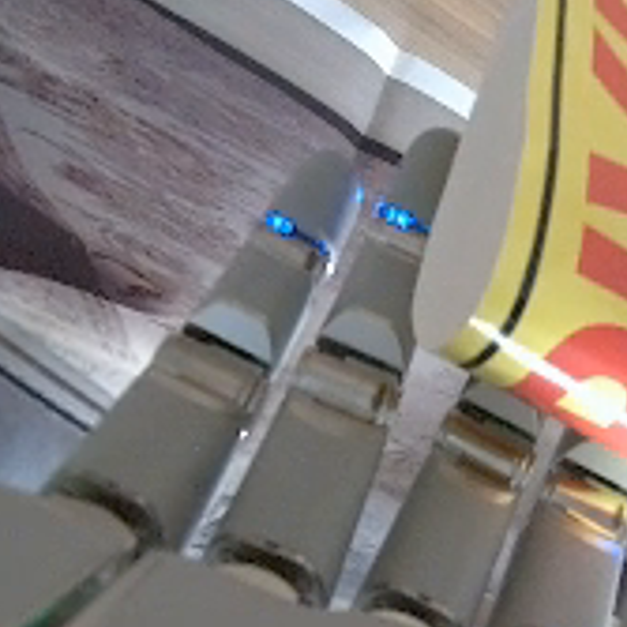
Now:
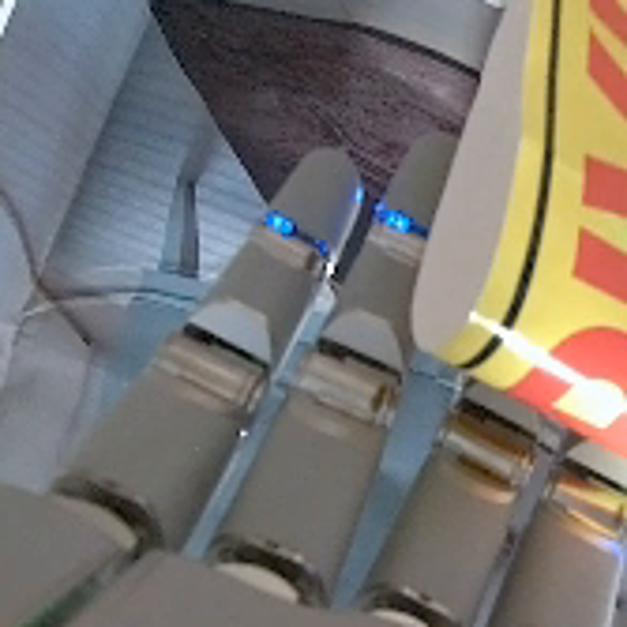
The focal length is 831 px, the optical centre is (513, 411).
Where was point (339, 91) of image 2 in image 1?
out of view
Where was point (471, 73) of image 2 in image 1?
out of view
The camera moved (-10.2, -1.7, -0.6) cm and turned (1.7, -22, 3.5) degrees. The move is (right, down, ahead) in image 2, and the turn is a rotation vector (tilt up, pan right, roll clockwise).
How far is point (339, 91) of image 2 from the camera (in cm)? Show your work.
In image 1: out of view, so can't triangulate
Depth ≈ 50.4 cm
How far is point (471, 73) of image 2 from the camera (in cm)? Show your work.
In image 1: out of view, so can't triangulate
Depth ≈ 49.8 cm
